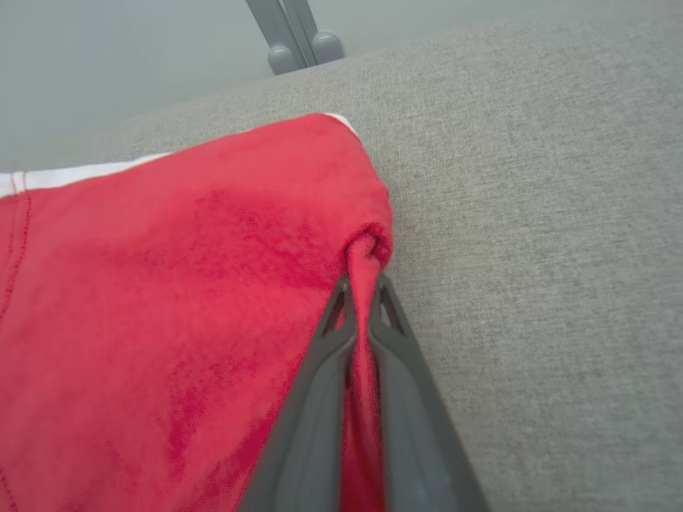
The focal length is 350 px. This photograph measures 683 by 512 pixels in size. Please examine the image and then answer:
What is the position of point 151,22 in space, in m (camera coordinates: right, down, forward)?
(-0.260, -0.321, 0.474)

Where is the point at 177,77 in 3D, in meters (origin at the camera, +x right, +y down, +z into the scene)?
(-0.257, -0.281, 0.547)

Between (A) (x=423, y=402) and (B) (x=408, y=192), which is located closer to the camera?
(A) (x=423, y=402)

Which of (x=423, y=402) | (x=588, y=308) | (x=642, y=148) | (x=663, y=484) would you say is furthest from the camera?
(x=642, y=148)

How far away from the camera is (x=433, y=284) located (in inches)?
4.97

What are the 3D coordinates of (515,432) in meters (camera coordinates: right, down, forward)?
(0.050, 0.051, 0.099)

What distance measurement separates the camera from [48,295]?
121 mm

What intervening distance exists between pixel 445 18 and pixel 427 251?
45.8 centimetres

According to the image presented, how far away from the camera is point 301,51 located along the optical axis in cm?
50.6

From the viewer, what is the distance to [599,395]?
0.322 ft

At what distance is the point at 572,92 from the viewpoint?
15.4cm

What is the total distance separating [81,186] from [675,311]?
0.212m

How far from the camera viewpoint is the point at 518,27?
192 mm

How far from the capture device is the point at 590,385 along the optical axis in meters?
0.100

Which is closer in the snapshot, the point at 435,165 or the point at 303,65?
the point at 435,165

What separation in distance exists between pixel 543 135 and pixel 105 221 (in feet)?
0.573

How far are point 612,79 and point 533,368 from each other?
13.9cm

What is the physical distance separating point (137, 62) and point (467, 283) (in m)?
0.616

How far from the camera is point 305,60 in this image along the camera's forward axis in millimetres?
518

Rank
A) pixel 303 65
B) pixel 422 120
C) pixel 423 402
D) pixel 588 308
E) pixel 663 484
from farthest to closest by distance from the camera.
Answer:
pixel 303 65 > pixel 422 120 > pixel 588 308 > pixel 663 484 > pixel 423 402

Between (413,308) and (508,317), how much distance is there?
3.1cm

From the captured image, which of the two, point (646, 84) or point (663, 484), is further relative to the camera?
point (646, 84)

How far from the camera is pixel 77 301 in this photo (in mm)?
118
